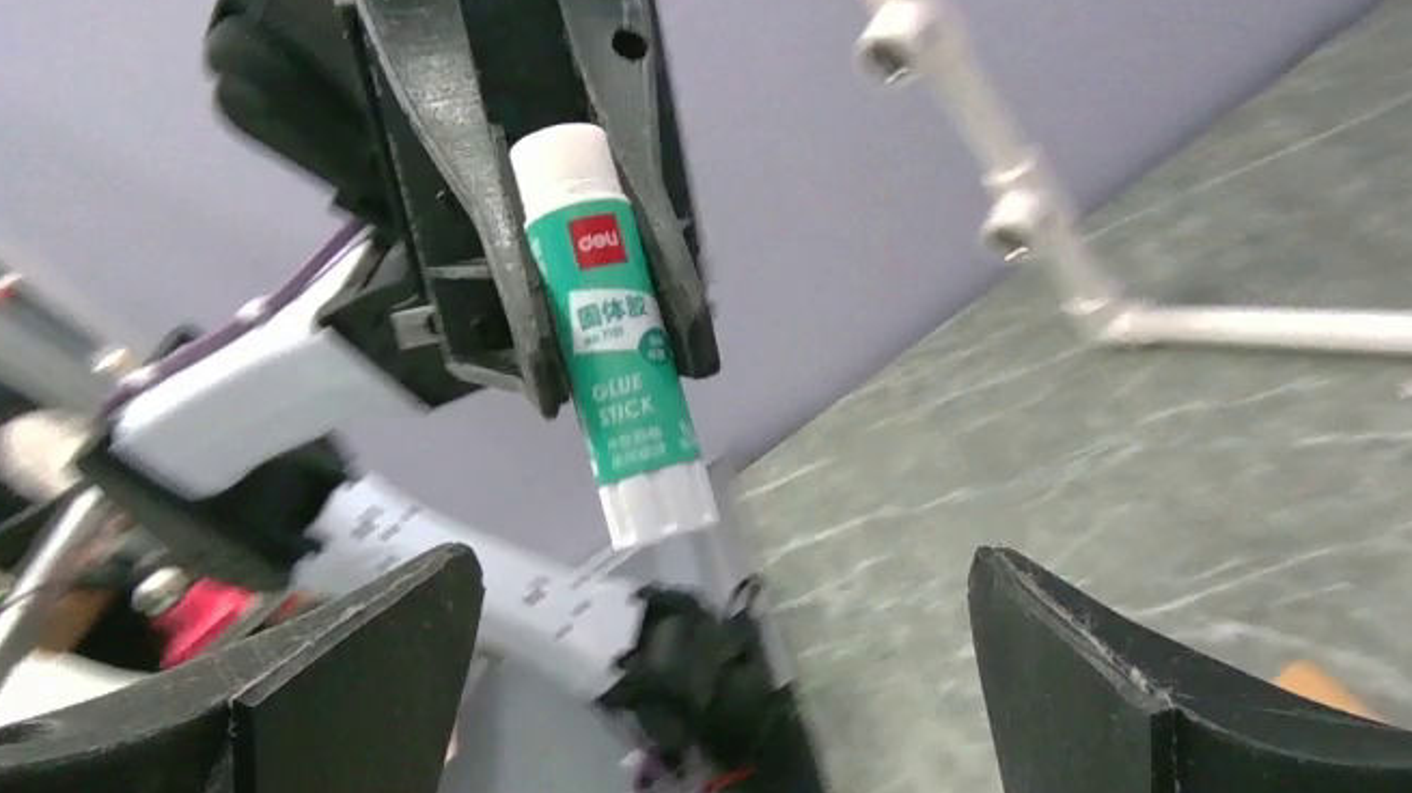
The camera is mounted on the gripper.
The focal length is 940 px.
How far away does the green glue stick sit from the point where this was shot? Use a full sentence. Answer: The green glue stick lies at roughly 16.1 centimeters from the camera.
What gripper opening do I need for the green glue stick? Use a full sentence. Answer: A grasp on the green glue stick requires a jaw opening of about 1.8 centimeters.
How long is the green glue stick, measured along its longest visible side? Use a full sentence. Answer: The estimated length of the green glue stick is 7.5 centimeters.
